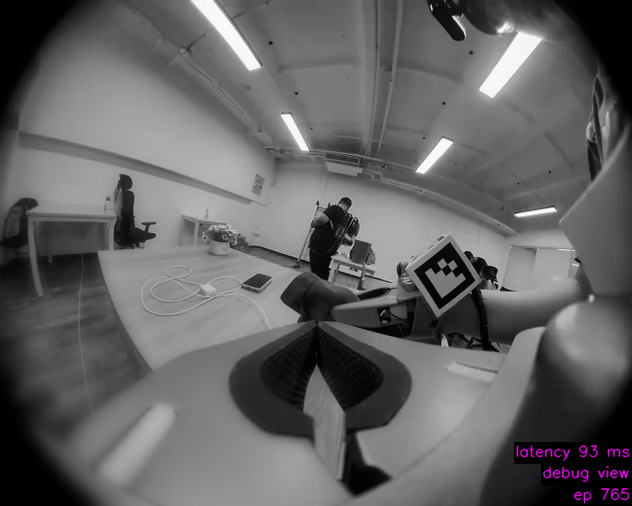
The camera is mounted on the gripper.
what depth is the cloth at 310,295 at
Seen from the camera, the cloth at 310,295 lies at a depth of 22.5 cm.
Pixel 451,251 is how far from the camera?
In camera coordinates, pixel 451,251 has a depth of 12.2 cm.
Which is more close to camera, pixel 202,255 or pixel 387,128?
Of pixel 202,255 and pixel 387,128, the camera is closer to pixel 202,255.
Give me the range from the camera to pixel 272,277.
The camera is separated from pixel 272,277 by 69.2 cm.
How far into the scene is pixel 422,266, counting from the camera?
From where the picture was taken, pixel 422,266 is about 13.7 cm away.
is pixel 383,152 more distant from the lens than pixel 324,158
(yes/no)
No.
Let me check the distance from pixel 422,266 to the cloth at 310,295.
Measured in 3D, the distance from pixel 422,266 to the cloth at 310,295 is 15.8 cm.
